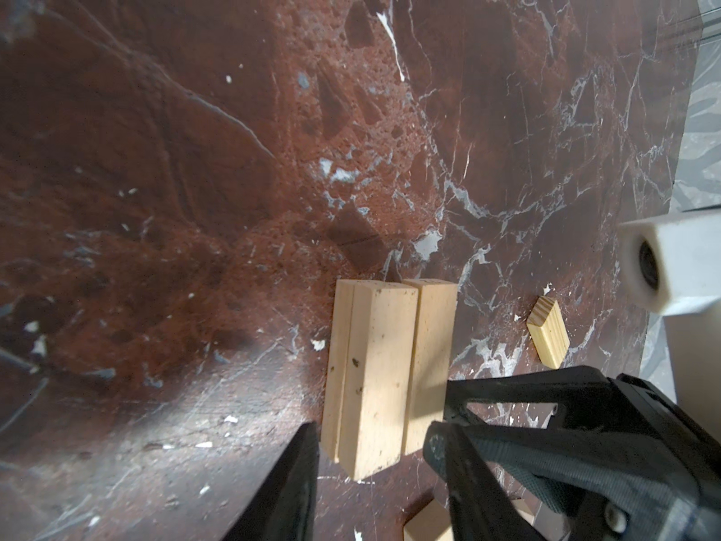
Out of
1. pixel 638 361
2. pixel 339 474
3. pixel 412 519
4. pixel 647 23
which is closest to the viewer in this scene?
pixel 339 474

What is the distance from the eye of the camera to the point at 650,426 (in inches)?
4.04

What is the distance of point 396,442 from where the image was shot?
0.134 metres

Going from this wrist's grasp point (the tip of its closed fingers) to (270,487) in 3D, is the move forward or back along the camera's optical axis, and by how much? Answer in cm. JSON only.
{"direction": "back", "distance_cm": 2.3}

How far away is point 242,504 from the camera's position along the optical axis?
0.131 meters

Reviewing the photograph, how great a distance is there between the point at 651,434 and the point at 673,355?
36 millimetres

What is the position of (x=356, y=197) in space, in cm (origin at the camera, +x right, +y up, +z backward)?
(-0.1, 3.1, -14.1)

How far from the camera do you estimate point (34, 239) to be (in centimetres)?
8.9

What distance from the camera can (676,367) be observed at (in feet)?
0.377

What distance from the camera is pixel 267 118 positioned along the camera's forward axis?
0.116m

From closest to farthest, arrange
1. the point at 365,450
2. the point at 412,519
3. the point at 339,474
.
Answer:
the point at 365,450
the point at 339,474
the point at 412,519

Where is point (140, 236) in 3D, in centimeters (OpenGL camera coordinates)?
(-6.8, 1.0, -10.1)

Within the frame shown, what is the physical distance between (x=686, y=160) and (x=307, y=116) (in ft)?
2.335

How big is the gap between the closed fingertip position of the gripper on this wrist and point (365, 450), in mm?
37

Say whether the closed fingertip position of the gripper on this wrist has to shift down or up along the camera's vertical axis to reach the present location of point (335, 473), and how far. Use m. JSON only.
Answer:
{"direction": "down", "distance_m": 0.045}

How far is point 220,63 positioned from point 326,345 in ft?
0.356

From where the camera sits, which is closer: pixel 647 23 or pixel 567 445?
pixel 567 445

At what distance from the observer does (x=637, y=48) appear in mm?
302

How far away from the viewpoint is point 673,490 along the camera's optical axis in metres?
0.079

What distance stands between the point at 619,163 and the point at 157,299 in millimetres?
433

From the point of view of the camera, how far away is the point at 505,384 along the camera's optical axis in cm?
14.4

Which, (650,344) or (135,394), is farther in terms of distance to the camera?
(650,344)

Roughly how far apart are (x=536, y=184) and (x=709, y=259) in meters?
0.155

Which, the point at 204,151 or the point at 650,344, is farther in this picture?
the point at 650,344

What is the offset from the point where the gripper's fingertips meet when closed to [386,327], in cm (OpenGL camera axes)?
(0.4, 2.9, -2.9)

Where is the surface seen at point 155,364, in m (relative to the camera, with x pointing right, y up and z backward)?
(-0.068, -0.029, -0.108)
